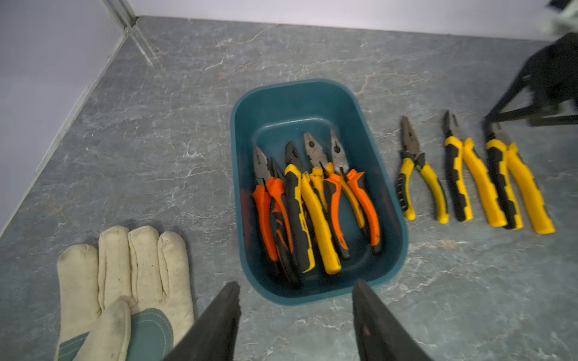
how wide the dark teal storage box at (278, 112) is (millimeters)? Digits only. 164
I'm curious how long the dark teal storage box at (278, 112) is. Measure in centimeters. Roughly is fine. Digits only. 24
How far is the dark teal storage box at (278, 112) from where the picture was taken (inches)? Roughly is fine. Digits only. 12
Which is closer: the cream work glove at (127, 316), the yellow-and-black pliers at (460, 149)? cream work glove
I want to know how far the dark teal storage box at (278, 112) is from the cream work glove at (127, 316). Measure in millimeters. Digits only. 288
